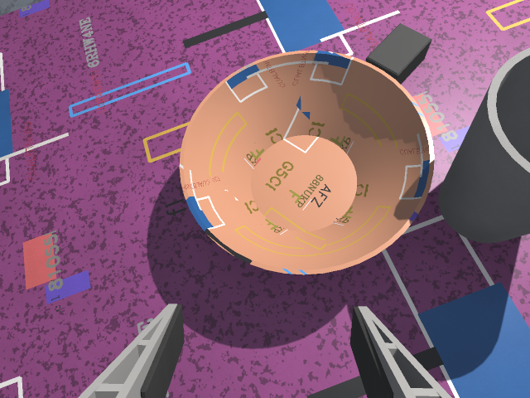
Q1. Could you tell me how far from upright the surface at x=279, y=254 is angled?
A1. 36°

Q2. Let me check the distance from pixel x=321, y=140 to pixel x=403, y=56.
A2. 0.076 m

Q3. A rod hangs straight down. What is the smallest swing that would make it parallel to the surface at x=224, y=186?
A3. 38°

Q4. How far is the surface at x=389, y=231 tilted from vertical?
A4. 30°

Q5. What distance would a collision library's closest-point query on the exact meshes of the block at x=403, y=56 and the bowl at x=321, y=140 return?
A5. 0.038 m

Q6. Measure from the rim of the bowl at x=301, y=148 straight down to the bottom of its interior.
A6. 0.040 m

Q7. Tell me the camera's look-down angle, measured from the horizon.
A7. 67°

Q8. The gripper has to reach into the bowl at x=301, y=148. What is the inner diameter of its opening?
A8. 0.123 m

